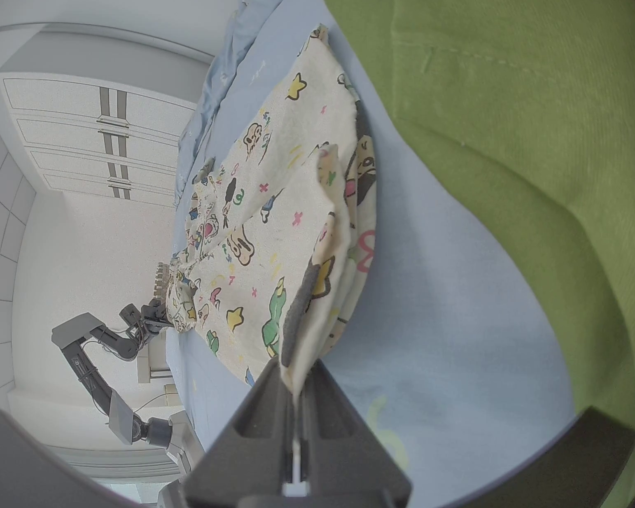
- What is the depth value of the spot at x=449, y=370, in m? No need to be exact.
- 0.07 metres
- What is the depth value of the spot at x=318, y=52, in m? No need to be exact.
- 0.12 metres
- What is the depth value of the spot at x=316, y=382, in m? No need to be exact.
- 0.07 metres
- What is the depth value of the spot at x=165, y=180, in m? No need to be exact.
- 1.63 metres
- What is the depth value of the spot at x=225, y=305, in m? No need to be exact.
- 0.17 metres
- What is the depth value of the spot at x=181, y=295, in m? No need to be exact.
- 0.35 metres
